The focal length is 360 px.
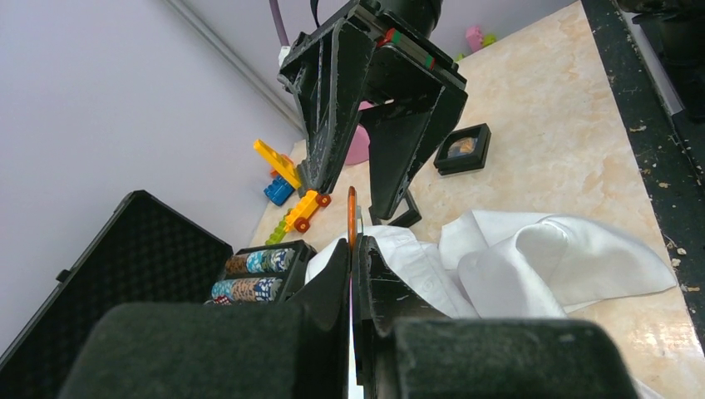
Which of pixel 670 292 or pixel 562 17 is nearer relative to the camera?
pixel 670 292

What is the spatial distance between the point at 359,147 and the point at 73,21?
0.567 m

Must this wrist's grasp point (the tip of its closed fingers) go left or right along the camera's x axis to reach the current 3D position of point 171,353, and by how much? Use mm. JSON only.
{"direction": "left", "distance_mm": 16}

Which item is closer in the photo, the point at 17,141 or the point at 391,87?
the point at 391,87

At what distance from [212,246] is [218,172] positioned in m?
0.199

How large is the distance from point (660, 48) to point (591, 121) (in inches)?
4.47

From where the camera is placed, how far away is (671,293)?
284 millimetres

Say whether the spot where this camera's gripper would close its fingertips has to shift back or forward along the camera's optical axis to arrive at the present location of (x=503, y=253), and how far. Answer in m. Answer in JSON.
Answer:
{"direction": "forward", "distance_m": 0.094}

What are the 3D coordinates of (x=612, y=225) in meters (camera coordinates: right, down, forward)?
(0.245, 0.025, 0.343)

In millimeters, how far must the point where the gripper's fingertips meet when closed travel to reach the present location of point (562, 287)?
241

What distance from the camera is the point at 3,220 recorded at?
510 mm

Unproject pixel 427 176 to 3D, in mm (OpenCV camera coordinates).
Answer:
(108, -36, 561)

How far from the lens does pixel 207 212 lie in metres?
0.755

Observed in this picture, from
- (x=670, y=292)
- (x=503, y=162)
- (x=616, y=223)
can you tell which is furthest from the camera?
(x=503, y=162)

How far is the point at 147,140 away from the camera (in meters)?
0.695

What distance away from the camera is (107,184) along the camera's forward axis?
62.4 cm

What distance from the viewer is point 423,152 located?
19.4cm

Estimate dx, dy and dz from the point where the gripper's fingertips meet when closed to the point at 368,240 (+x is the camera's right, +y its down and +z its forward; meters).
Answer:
(0.004, -0.003, -0.003)

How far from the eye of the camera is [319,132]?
18.4 cm

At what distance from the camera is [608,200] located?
0.360 m

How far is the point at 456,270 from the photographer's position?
1.341 ft

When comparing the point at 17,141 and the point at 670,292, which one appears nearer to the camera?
the point at 670,292

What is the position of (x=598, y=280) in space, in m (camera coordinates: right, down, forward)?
(0.203, 0.069, 0.301)

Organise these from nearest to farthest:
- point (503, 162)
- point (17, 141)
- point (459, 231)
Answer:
point (459, 231)
point (503, 162)
point (17, 141)

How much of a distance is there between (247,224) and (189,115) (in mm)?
269

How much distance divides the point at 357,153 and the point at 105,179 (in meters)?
0.452
